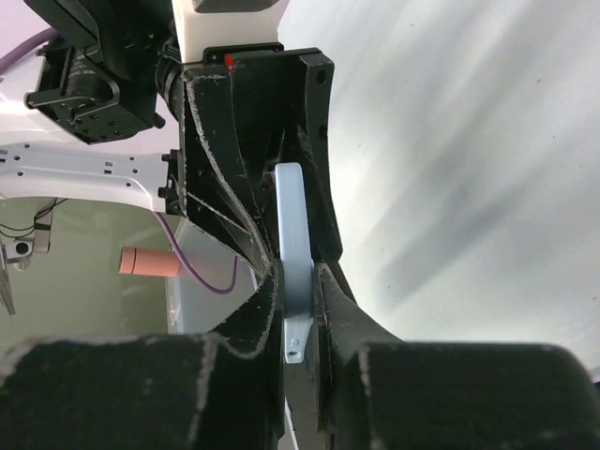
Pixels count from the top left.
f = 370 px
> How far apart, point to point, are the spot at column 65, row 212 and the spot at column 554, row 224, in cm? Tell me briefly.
roughly 99.4 cm
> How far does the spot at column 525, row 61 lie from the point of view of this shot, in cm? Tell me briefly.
The depth is 24.9 cm.
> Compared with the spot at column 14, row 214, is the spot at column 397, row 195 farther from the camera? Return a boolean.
false
